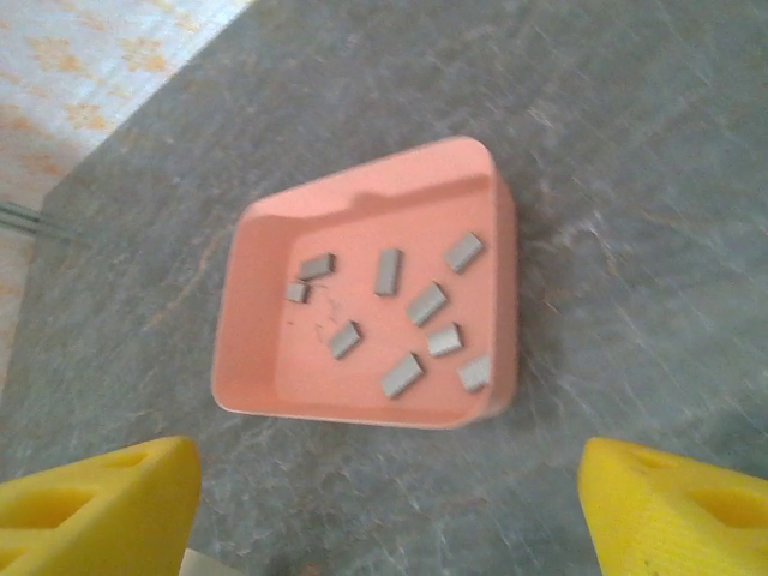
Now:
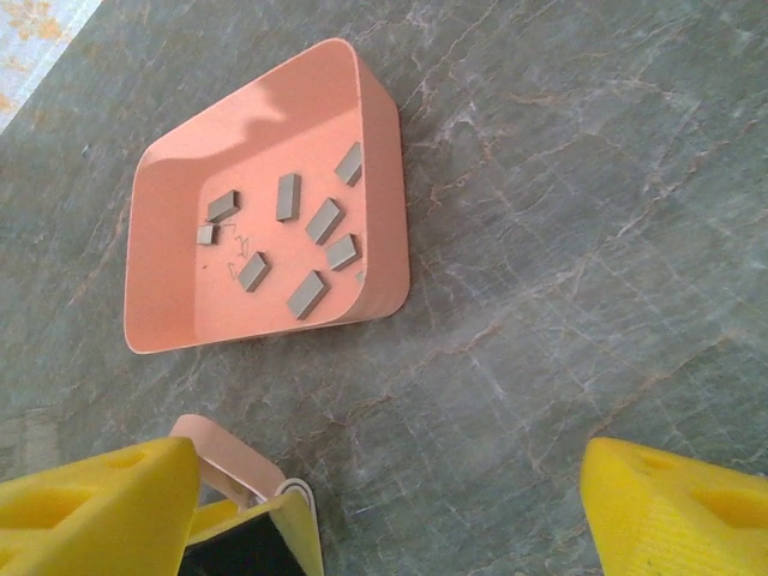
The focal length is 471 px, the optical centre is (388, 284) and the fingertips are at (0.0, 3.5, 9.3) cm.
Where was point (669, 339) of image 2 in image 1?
out of view
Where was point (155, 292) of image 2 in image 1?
[243, 345]
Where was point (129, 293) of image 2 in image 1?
[219, 344]
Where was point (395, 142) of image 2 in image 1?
[513, 240]
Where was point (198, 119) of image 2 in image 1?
[310, 186]
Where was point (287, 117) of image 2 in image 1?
[398, 193]
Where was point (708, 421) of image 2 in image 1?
out of view
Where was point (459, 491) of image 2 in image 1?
out of view
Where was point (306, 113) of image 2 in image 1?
[418, 192]
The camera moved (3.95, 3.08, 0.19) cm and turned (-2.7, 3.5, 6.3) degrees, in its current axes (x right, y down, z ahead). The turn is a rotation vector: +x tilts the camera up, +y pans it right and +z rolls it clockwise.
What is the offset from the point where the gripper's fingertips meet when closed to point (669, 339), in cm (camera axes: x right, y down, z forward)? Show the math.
Match in image 1: out of view, so can't triangulate
Estimated depth ≈ 15.8 cm
Right of the camera = (x - centre x) · depth / focal length = (669 - 388) · 15.8 / 471 = 9.4 cm
Down from the camera = (y - centre y) · depth / focal length = (339 - 284) · 15.8 / 471 = 1.8 cm
From the fingertips = (right, down, depth) - fingertips = (9.4, 1.8, 15.8) - (0.0, 3.5, 9.3) = (9.4, -1.7, 6.5) cm
Between the fingers? no
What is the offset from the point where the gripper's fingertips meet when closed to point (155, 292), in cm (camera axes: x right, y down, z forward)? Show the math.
Match in image 1: (243, 345)
Lens distortion: small
With the camera's turn undone = (243, 345) rotated by (2.7, -3.5, -6.3) degrees = (218, 341)
Disparity in x = 218 - 155 = 63 px
Pixels from centre = 218 - 388 = -170 px
Depth = (focal length · move right - pixels from centre · move ahead) / disparity = (471 · 3.95 - (-170) · 0.19) / 63 = (1860.45 - (-32.3)) / 63 = 1892.75 / 63 = 30.0 cm
Right of the camera ≈ -15.0 cm
Down from the camera ≈ 0.5 cm
From the fingertips = (right, down, depth) - fingertips = (-15.0, 0.5, 30.0) - (0.0, 3.5, 9.3) = (-15.0, -3.0, 20.7) cm
Between the fingers? no
